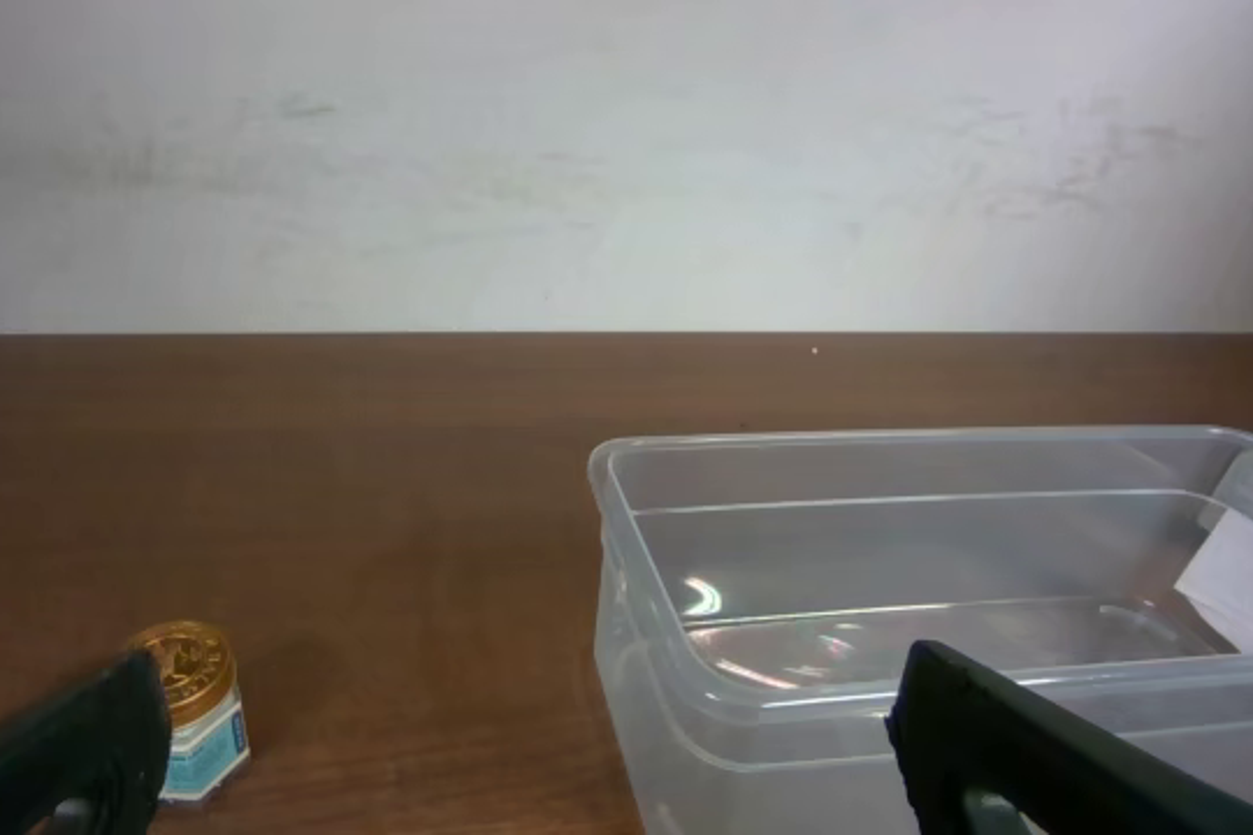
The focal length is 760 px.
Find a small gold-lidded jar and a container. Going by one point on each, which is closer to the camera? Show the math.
Small gold-lidded jar: at (189, 645), depth ≈ 24.9 cm
Container: at (810, 548), depth ≈ 33.2 cm
Comparison: 24.9 < 33.2
Closer: small gold-lidded jar
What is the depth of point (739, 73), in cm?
57.4
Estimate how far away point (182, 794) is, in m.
0.25
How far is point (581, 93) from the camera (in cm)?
56.0
